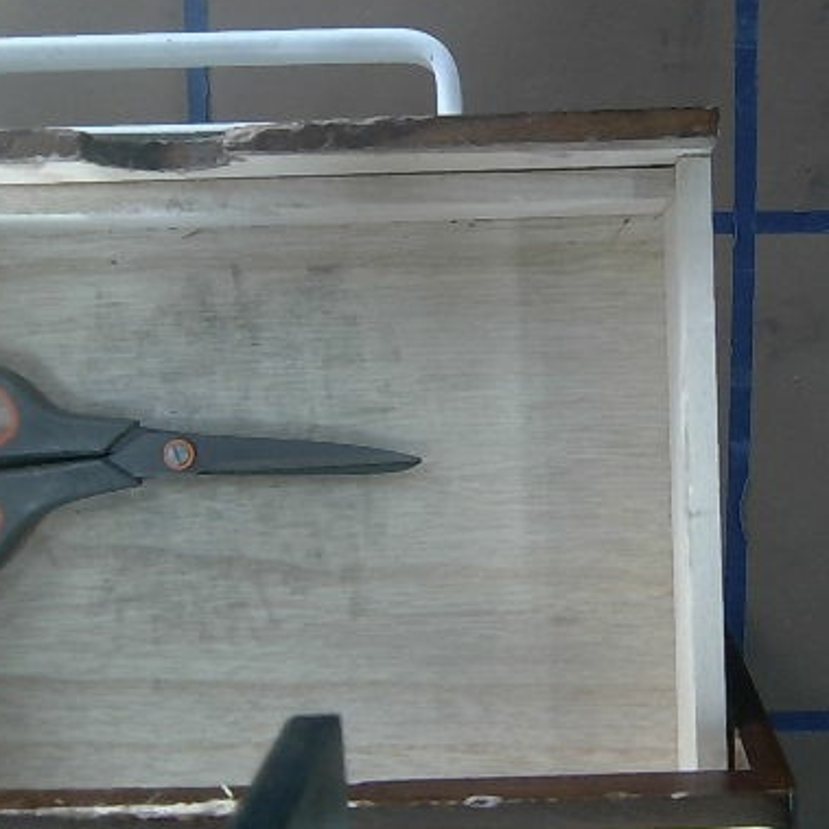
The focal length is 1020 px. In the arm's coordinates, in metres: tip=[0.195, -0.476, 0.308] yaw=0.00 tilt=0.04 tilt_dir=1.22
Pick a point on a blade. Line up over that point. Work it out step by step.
Blade: at (152, 453)
Where the gripper would land: (603, 495)
Gap right in the picture ≈ -0.151 m
Gap up in the picture ≈ 0.018 m
Picture right, in the arm's axes = (cos(yaw), sin(yaw)) = (cos(0.00), sin(0.00)) = (1.000, 0.000)
Picture up, in the arm's axes = (-sin(yaw), cos(yaw)) = (0.000, 1.000)
Move = gap right * picture right + gap up * picture up = -0.151 * (1.000, 0.000) + 0.018 * (0.000, 1.000) = (-0.151, 0.018) m
New position = tip + move = (0.195, -0.476) + (-0.151, 0.018) = (0.044, -0.458) m
Distance to move = sqrt((-0.151)^2 + 0.018^2) = 0.152 m
Lined up to begin with (within 0.02 m)? 0.152 >= 0.02, so no
